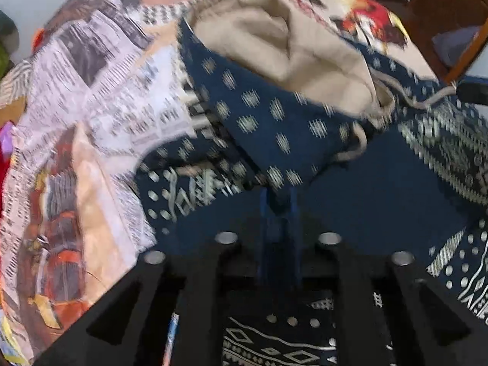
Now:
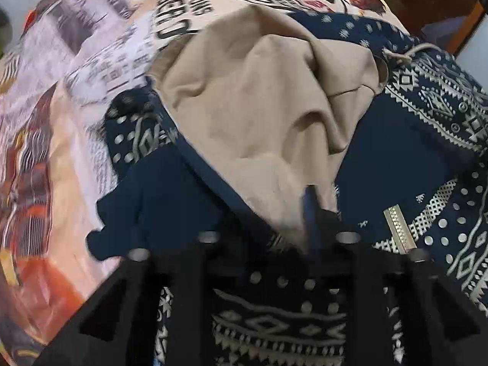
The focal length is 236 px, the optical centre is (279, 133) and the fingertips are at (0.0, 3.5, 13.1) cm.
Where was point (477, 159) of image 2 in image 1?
[485, 210]
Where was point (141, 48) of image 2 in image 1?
[167, 100]
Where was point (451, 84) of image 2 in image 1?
[469, 135]
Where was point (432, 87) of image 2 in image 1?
[451, 139]
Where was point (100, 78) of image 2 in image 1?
[125, 129]
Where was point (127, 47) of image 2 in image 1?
[151, 97]
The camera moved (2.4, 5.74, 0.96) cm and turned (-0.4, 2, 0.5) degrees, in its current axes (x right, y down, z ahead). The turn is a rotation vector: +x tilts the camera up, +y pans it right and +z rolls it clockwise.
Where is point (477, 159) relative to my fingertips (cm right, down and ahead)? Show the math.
Match in image 1: (485, 210)
Lens distortion: too large to triangulate
Depth ≈ 17.6 cm
Right of the camera ≈ 20.3 cm
Down from the camera ≈ 2.6 cm
From the fingertips = (right, down, depth) - fingertips = (20.3, 2.6, 17.6) - (0.0, 3.5, 13.1) = (20.3, -0.9, 4.5) cm
Between the fingers? no
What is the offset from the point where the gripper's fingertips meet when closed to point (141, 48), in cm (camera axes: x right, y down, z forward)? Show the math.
Match in image 1: (167, 100)
Lens distortion: too large to triangulate
Depth ≈ 21.0 cm
Right of the camera ≈ -14.8 cm
Down from the camera ≈ -9.2 cm
From the fingertips = (right, down, depth) - fingertips = (-14.8, -9.2, 21.0) - (0.0, 3.5, 13.1) = (-14.8, -12.7, 7.9) cm
Between the fingers? no
